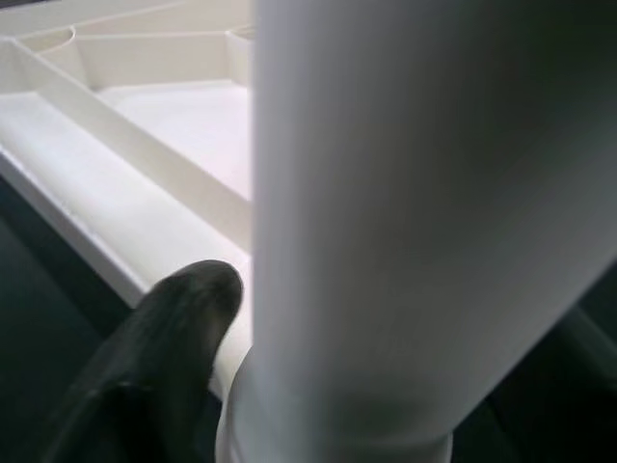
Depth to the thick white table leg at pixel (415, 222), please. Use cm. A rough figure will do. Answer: 5 centimeters.
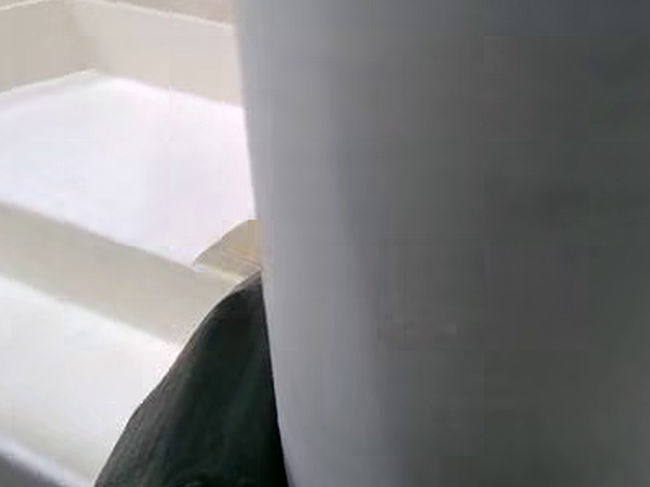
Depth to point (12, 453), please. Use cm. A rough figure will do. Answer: 15 centimeters.
